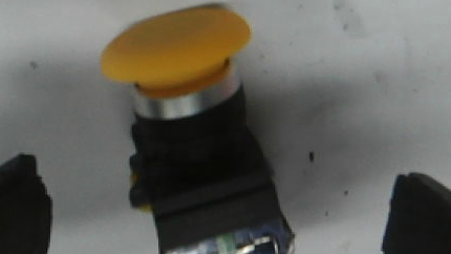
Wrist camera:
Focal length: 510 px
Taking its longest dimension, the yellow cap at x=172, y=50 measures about 3.7 centimetres.
